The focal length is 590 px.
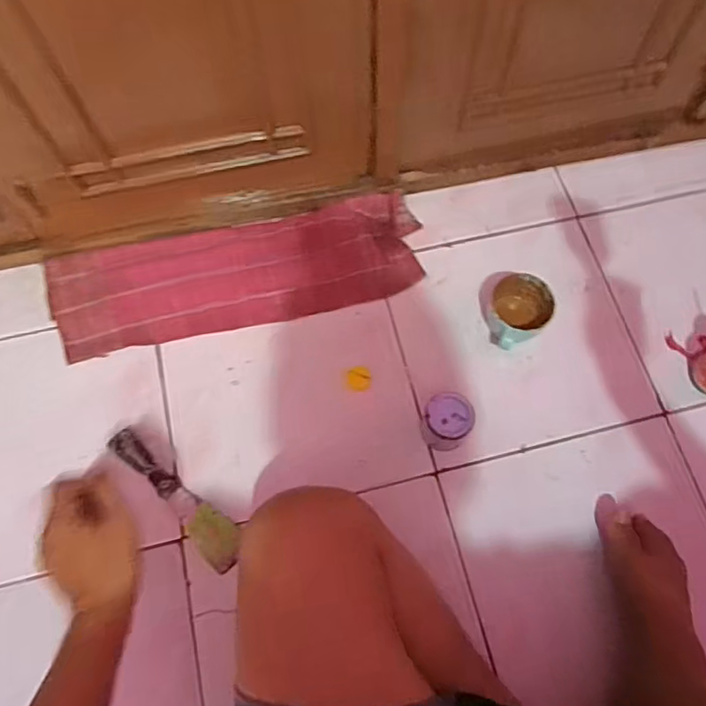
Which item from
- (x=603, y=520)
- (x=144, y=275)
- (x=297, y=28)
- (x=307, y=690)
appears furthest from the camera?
(x=144, y=275)

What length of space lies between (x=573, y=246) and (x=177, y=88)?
545 mm

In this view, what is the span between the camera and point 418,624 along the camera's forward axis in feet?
1.75

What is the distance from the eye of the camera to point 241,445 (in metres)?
0.75

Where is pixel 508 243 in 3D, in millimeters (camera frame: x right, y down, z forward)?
(221, -154, 822)

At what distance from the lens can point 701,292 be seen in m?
0.79

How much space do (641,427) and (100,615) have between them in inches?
24.48

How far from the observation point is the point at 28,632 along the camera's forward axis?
2.351 feet

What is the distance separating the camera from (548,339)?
753mm

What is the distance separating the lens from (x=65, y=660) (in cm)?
46.8

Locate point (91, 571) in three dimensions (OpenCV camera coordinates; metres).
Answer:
(-0.215, 0.181, 0.504)

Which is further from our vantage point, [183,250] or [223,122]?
[183,250]

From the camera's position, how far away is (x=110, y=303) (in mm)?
804

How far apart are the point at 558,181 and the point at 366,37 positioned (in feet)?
1.29

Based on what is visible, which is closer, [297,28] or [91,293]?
[297,28]

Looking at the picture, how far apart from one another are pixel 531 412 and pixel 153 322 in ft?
1.65

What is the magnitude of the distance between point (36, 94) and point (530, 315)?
59.4 centimetres

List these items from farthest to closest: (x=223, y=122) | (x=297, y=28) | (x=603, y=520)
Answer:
(x=223, y=122) → (x=603, y=520) → (x=297, y=28)

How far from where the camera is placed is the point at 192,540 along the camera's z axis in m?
0.69

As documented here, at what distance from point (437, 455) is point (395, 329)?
0.17 m

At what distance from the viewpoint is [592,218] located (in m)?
0.84

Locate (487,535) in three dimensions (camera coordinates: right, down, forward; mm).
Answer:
(160, 214, 689)

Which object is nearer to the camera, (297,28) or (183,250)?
(297,28)
